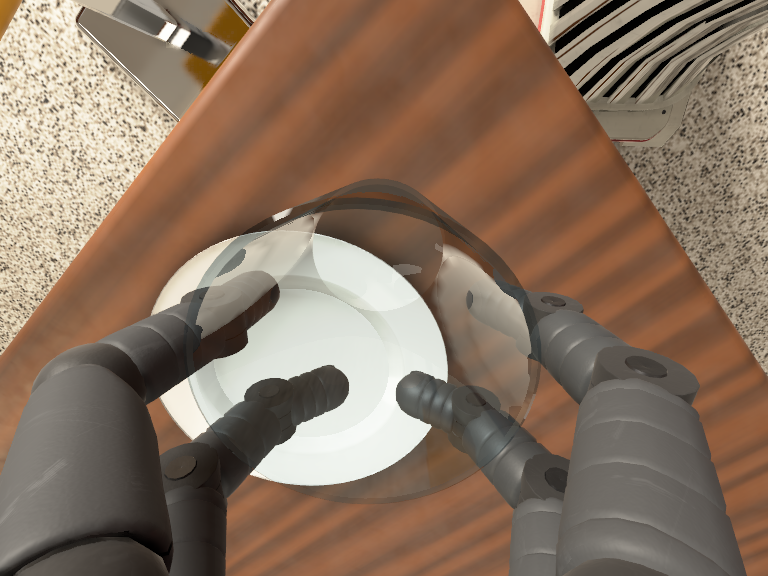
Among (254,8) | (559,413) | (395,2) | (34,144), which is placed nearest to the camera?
(395,2)

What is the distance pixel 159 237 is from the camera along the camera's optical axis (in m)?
0.309

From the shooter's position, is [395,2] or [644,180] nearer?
[395,2]

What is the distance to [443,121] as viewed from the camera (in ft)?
0.891

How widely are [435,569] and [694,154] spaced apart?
4.031 feet

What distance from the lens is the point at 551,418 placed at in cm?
37.5

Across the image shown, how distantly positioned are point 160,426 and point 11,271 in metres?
1.285

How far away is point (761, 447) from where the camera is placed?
1.263 feet

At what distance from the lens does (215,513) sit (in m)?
0.084

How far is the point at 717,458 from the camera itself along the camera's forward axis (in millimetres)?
392

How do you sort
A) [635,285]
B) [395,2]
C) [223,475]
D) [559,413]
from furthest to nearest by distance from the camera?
1. [559,413]
2. [635,285]
3. [395,2]
4. [223,475]

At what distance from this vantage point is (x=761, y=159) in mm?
1020

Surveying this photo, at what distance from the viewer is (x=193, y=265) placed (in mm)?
299

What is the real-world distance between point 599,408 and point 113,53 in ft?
4.146

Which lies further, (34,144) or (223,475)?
(34,144)

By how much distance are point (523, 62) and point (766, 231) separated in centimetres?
135.5

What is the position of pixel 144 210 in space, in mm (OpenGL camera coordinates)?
(-200, 65, -301)

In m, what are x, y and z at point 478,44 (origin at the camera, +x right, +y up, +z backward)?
(0.066, 0.171, -0.253)

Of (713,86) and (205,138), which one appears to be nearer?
(205,138)

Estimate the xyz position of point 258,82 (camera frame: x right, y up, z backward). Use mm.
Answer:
(-92, 150, -264)

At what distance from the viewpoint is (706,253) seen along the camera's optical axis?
3.691 feet

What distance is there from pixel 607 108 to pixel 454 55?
67.5 centimetres

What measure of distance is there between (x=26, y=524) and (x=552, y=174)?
12.64 inches
